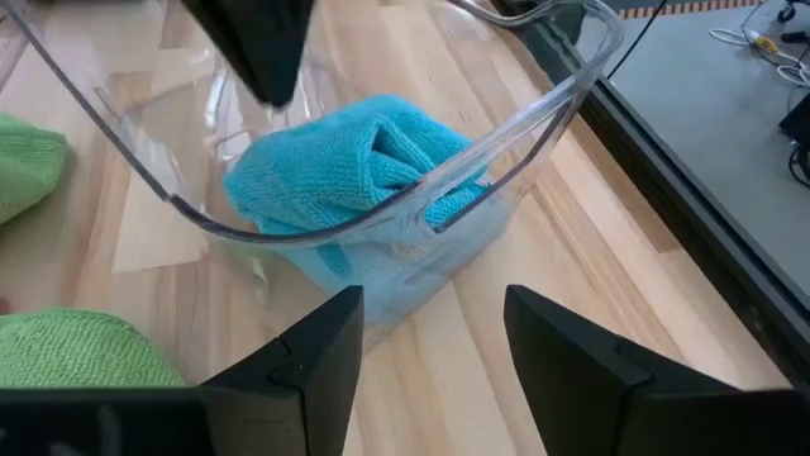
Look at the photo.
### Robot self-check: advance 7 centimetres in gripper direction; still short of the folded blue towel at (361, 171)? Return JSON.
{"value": false}

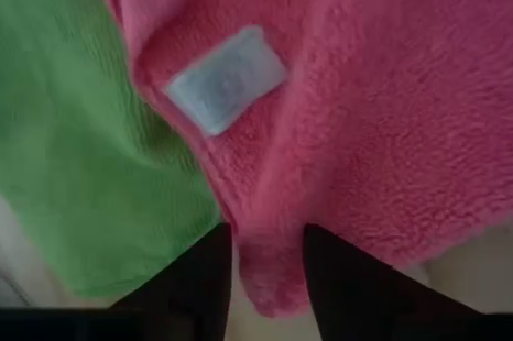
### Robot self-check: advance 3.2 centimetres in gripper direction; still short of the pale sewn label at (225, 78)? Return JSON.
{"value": false}

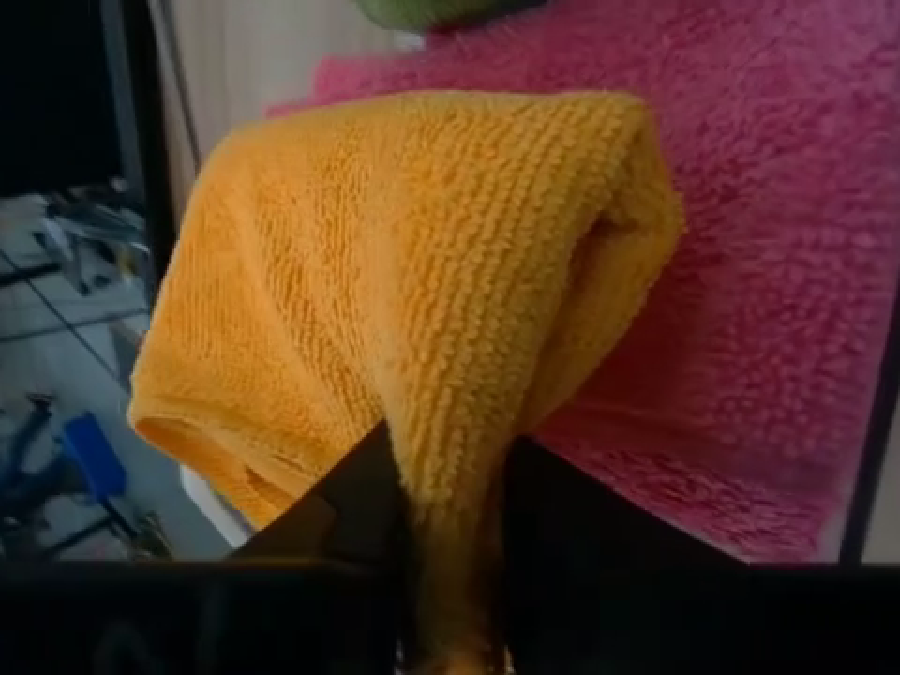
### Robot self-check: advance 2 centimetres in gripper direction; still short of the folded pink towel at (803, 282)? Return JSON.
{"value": true}

